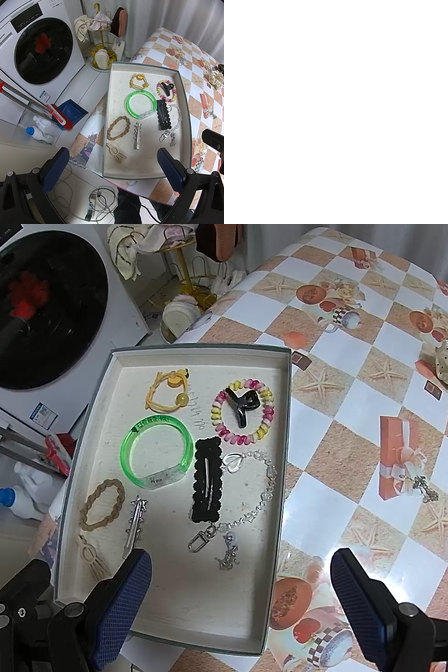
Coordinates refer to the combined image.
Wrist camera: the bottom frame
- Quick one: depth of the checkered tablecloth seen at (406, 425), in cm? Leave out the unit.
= 27.2
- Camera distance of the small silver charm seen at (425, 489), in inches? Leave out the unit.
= 9.9
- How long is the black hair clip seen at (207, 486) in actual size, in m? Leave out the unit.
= 0.081
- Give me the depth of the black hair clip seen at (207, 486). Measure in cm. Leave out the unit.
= 25.9
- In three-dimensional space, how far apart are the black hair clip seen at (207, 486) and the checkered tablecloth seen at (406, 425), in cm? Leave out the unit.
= 22.9
